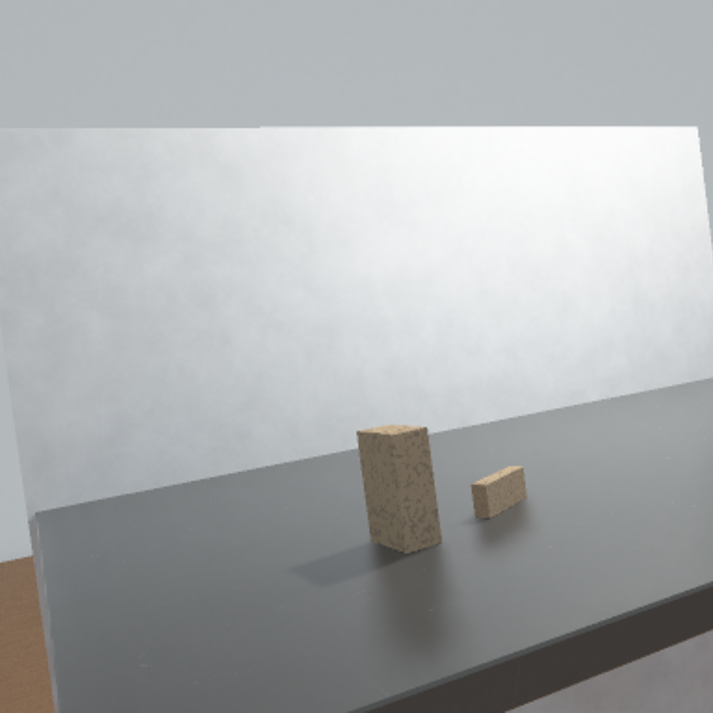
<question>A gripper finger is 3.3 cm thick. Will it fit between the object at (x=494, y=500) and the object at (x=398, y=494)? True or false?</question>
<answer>True.</answer>
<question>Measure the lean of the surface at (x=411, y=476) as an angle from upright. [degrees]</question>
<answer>About 0 degrees.</answer>
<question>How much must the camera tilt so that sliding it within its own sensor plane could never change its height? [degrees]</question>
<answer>About 89 degrees.</answer>
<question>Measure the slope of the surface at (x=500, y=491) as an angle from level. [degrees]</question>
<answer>About 89 degrees.</answer>
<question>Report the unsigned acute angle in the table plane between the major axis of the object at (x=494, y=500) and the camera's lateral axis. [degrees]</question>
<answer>About 52 degrees.</answer>
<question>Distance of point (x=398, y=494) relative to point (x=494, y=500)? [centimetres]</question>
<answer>About 13.1 cm.</answer>
